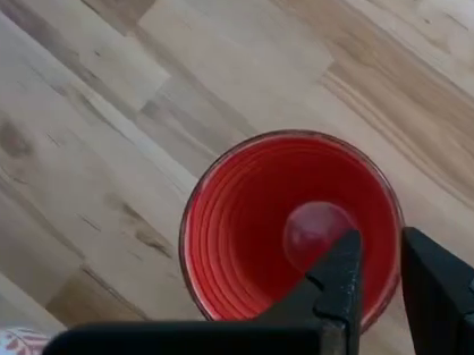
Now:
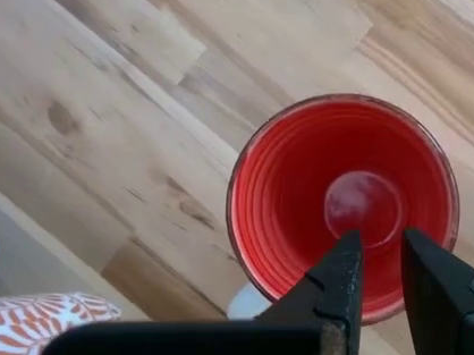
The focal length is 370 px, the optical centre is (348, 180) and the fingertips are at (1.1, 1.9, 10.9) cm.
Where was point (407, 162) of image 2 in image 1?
[361, 196]
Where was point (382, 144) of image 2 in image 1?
[338, 177]
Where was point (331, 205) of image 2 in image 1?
[289, 235]
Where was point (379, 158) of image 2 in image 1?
[335, 190]
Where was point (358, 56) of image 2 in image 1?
[320, 88]
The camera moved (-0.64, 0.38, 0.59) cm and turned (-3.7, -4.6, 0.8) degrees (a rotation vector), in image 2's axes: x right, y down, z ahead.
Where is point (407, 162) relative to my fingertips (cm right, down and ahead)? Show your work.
Match in image 1: (361, 196)
Lens distortion: small
Without the rotation = (361, 196) rotated by (3.7, 4.6, -0.8) degrees = (391, 172)
Parallax in x = 391 − 407 = -16 px
Pixels from centre = 391 − 348 = 43 px
Depth = (focal length × move right − pixels from centre × move ahead) / parallax = (370 × (-0.64) − 43 × 0.59) / (-16) = (-236.8 − 25.37) / (-16) = -262.17 / (-16) = 16.4 cm
Right of the camera = (x − centre x) × depth / focal length = (407 − 348) × 16.4 / 370 = 2.6 cm
Down from the camera = (y − centre y) × depth / focal length = (162 − 180) × 16.4 / 370 = -0.8 cm
Offset = (right, down, depth) − fingertips = (2.6, -0.8, 16.4) − (1.1, 1.9, 10.9) = (1.5, -2.7, 5.5) cm
Would the fingertips close on that exact spot? no
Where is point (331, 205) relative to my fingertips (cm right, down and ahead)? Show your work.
Match in image 1: (289, 235)
Lens distortion: small
Without the rotation = (289, 235) rotated by (3.7, 4.6, -0.8) degrees = (320, 211)
Parallax in x = 320 − 331 = -11 px
Pixels from centre = 320 − 348 = -28 px
Depth = (focal length × move right − pixels from centre × move ahead) / parallax = (370 × (-0.64) − (-28) × 0.59) / (-11) = (-236.8 − (-16.52)) / (-11) = -220.28 / (-11) = 20.0 cm
Right of the camera = (x − centre x) × depth / focal length = (331 − 348) × 20.0 / 370 = -0.9 cm
Down from the camera = (y − centre y) × depth / focal length = (205 − 180) × 20.0 / 370 = 1.4 cm
Offset = (right, down, depth) − fingertips = (-0.9, 1.4, 20.0) − (1.1, 1.9, 10.9) = (-2.0, -0.5, 9.1) cm
Would the fingertips close on that exact spot? no
